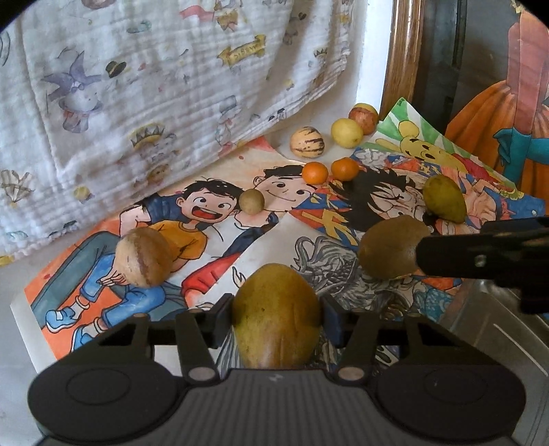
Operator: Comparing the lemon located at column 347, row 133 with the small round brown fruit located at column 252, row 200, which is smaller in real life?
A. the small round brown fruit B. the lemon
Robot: A.
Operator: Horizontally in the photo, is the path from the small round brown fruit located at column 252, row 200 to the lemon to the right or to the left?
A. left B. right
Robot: B.
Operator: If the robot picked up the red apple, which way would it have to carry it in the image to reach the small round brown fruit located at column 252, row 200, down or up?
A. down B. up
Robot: A.
